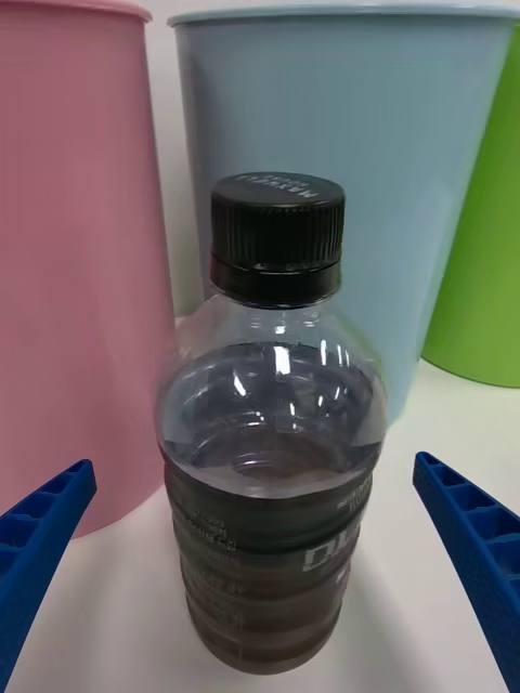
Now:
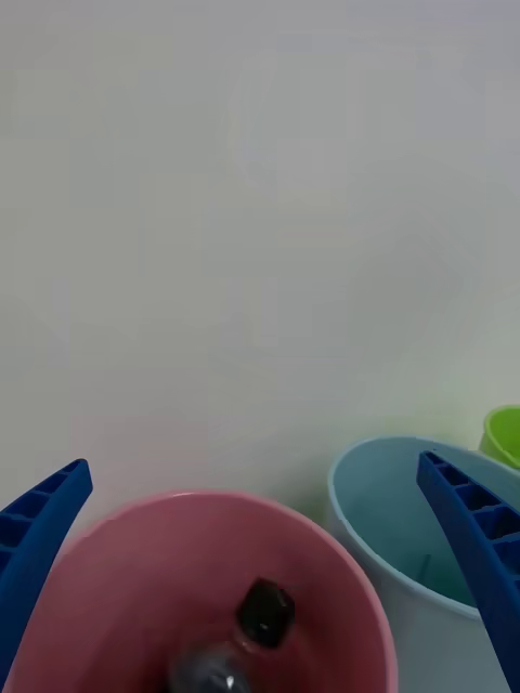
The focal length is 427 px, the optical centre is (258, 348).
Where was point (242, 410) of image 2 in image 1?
out of view
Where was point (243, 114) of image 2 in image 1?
out of view
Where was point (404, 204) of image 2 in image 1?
out of view
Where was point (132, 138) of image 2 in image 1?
out of view
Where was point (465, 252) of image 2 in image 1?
out of view
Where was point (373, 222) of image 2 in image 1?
out of view
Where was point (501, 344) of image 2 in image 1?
out of view
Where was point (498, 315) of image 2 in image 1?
out of view
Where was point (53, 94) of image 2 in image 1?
out of view
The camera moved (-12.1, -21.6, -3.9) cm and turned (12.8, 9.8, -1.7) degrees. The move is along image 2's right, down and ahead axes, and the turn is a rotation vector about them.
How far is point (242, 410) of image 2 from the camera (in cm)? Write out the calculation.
Same point in image 1: out of view, so can't triangulate
Depth by eye: about 31.5 cm
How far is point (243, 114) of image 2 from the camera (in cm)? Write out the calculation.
Same point in image 1: out of view, so can't triangulate
Depth by eye: about 24.8 cm
